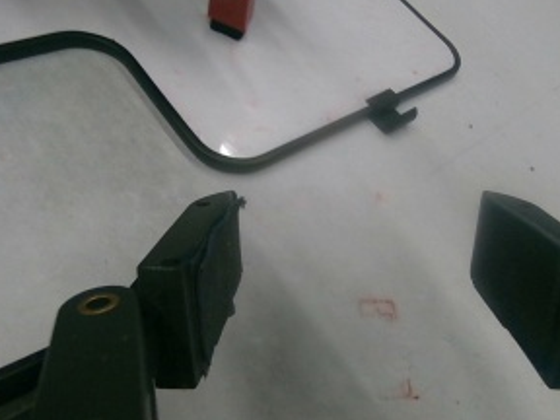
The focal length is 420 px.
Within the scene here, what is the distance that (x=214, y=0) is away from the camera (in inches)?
6.90

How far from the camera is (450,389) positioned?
13.3cm

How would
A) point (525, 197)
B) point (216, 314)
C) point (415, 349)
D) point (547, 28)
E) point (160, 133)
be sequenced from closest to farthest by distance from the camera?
1. point (216, 314)
2. point (415, 349)
3. point (160, 133)
4. point (525, 197)
5. point (547, 28)

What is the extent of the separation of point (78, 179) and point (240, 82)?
0.072 metres

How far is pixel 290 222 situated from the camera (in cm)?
15.1

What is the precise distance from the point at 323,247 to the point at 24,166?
99 millimetres

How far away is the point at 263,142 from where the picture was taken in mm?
162

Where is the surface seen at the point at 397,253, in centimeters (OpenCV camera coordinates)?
(4.4, 1.6, 15.4)

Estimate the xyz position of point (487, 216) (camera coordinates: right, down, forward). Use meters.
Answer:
(0.047, 0.002, 0.091)

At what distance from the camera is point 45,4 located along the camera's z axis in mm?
171

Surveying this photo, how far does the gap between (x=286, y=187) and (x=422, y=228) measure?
0.056 m

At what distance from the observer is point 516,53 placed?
24.6 centimetres

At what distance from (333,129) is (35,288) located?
0.116 m

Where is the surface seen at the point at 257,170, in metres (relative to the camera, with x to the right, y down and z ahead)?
(-0.008, -0.015, 0.159)

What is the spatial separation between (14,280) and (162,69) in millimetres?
91

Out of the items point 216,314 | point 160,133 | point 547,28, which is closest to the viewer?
point 216,314

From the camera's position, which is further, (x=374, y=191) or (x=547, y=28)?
(x=547, y=28)

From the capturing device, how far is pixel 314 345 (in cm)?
13.1

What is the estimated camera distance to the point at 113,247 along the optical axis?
0.438 feet

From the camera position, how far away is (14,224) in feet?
0.428

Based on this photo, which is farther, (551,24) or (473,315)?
(551,24)

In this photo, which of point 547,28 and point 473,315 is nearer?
point 473,315

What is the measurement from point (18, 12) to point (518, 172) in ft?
0.720
